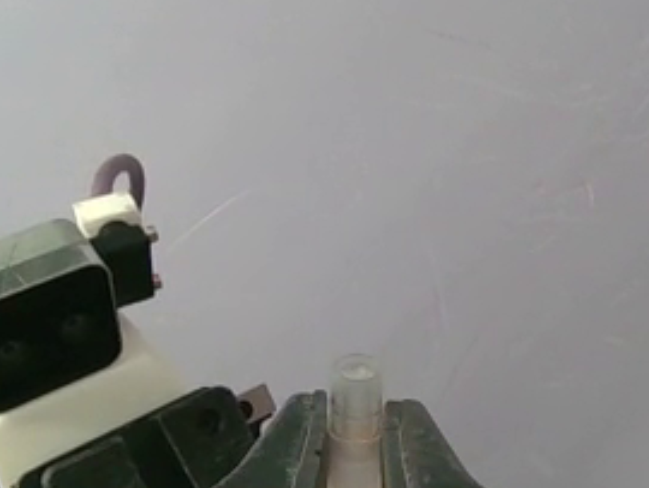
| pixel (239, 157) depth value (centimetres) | 71.9 |
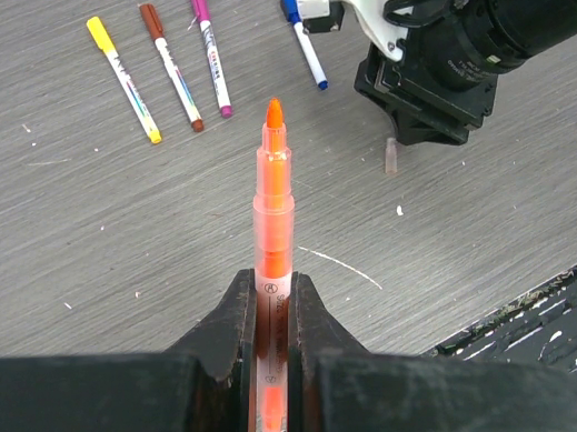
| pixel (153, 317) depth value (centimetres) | 35.2 |
